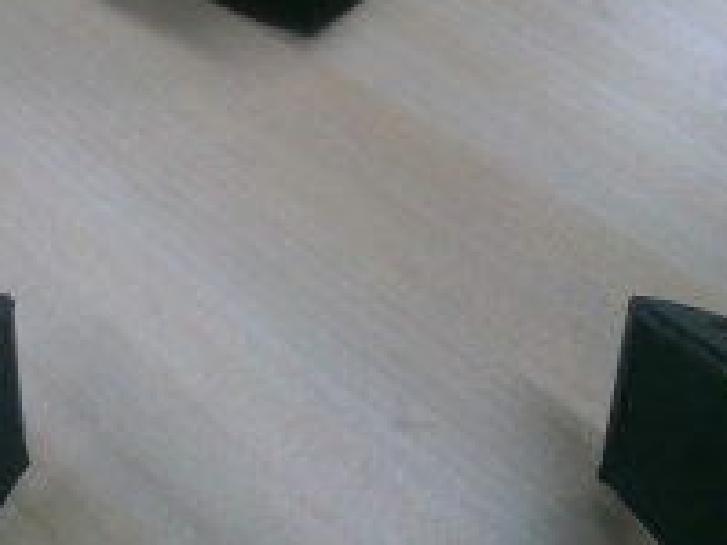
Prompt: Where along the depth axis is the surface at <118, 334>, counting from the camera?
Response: It's about 11.8 cm away.

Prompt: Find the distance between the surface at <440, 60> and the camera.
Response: Depth: 15.3 cm.

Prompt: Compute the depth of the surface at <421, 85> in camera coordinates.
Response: 14.9 cm from the camera.

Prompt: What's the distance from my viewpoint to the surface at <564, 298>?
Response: 13.0 cm, roughly.

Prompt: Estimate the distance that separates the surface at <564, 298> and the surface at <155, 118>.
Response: Just about 7.6 cm.

